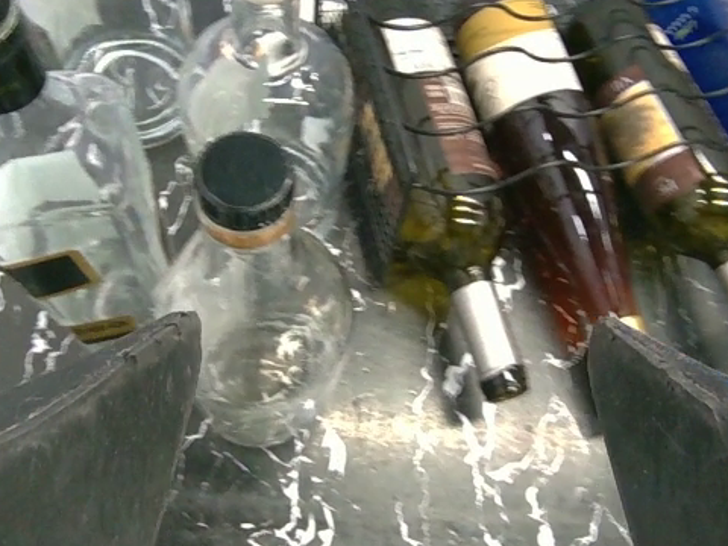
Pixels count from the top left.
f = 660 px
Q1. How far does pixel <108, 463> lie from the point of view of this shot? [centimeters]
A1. 10.8 cm

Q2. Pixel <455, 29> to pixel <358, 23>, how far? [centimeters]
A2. 8.5 cm

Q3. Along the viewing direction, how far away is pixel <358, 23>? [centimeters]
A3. 44.5 cm

